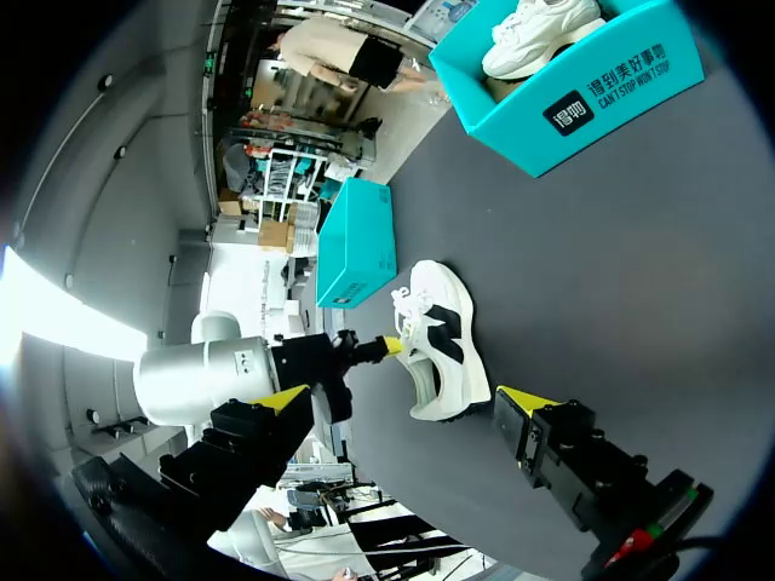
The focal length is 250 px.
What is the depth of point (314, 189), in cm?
379.9
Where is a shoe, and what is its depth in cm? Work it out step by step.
Location: (446, 352)
Endpoints: (403, 346), (472, 333)
Size in pixels = sqrt((472 - 403)^2 + (346 - 333)^2) = 70 px
Actual size: about 11.3 cm
Distance from the camera = focal length * actual size / size in pixels = 250 * 11.3 / 70 = 40.4 cm
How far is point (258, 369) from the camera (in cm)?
23.8
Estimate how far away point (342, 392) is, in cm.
28.3
